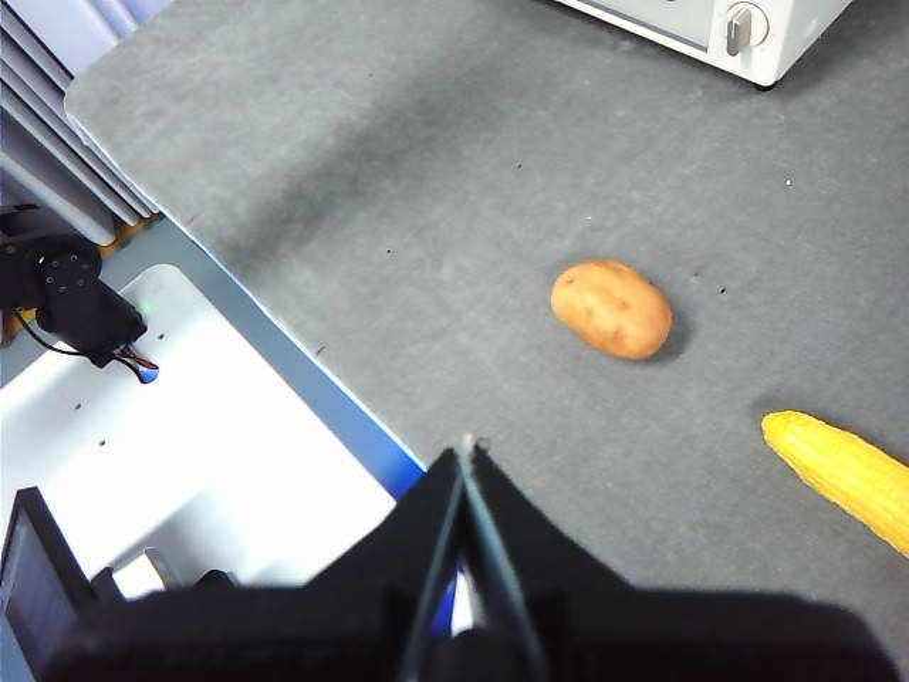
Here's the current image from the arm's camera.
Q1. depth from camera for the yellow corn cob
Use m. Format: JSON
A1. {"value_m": 0.384}

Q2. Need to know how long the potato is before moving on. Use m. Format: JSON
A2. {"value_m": 0.086}

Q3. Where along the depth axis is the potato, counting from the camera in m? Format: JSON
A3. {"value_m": 0.451}

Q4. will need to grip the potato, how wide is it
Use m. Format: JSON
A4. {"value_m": 0.061}

